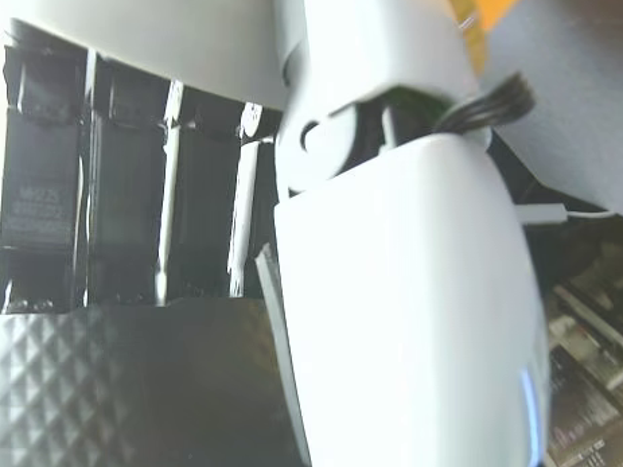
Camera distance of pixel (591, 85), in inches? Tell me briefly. Pixel (591, 85) is at a depth of 16.0 in.
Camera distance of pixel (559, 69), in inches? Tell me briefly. Pixel (559, 69) is at a depth of 17.0 in.
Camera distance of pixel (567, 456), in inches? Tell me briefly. Pixel (567, 456) is at a depth of 79.8 in.
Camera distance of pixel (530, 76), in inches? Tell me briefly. Pixel (530, 76) is at a depth of 19.3 in.
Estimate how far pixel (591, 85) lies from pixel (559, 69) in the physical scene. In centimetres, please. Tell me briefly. The Euclidean distance from pixel (559, 69) to pixel (591, 85) measures 3.7 cm.
